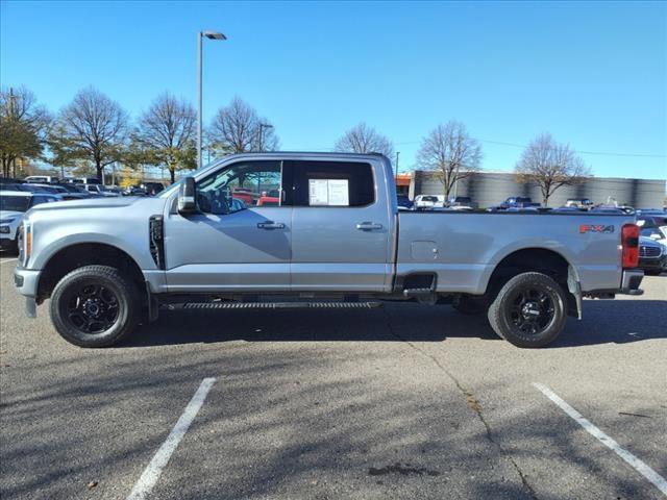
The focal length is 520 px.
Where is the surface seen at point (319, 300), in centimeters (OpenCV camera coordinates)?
(-15, 55, 564)

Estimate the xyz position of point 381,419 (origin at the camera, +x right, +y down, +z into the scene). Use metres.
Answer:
(0.35, 1.23, 3.79)

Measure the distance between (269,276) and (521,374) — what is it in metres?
2.65

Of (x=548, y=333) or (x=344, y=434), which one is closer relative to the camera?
(x=344, y=434)

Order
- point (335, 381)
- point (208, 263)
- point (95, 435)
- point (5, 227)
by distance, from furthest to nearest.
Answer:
point (5, 227) → point (208, 263) → point (335, 381) → point (95, 435)

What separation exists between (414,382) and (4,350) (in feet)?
13.6

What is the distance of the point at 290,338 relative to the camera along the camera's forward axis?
5895 mm

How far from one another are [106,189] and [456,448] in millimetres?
51178

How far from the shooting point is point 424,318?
6992 mm

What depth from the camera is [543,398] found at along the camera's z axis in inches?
169

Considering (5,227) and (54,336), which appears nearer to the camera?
(54,336)

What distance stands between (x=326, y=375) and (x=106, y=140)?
53.4m

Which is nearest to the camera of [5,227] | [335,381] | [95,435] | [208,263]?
[95,435]

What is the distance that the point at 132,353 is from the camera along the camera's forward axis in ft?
17.4

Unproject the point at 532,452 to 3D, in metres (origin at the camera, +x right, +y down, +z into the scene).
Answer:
(1.28, 1.30, 3.35)

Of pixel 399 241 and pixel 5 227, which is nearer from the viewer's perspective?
pixel 399 241

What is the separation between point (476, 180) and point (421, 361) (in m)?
67.8

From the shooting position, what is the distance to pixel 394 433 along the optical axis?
11.7 feet

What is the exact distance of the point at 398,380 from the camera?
15.1 ft

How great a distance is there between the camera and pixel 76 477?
2998mm

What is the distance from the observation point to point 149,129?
49.9 metres

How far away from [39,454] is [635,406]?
435 centimetres

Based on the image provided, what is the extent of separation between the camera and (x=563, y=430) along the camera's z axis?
3.67m
